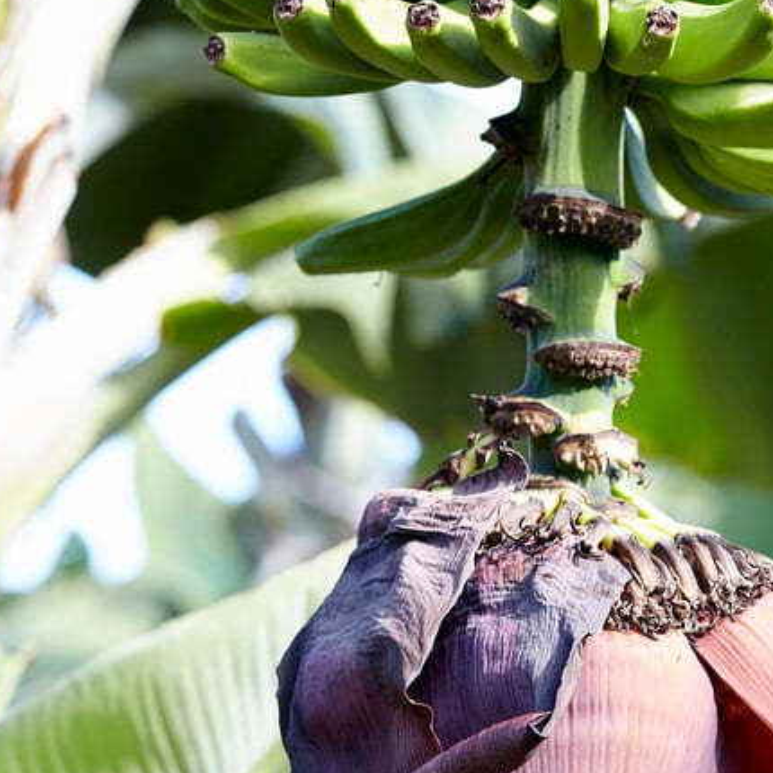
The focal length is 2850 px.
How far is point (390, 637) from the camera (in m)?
0.84
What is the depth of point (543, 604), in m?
0.85
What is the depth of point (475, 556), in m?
0.87
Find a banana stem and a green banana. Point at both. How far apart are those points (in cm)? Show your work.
Banana stem: at (574, 275), depth ~ 95.7 cm
Green banana: at (764, 112), depth ~ 97.7 cm
Gap in the image plane ~ 8.7 cm
Depth gap = 97.7 - 95.7 = 2.0 cm
Distance = sqrt(gap in the image plane**2 + depth gap**2) = sqrt(8.7**2 + 2.0**2) = 8.9 cm
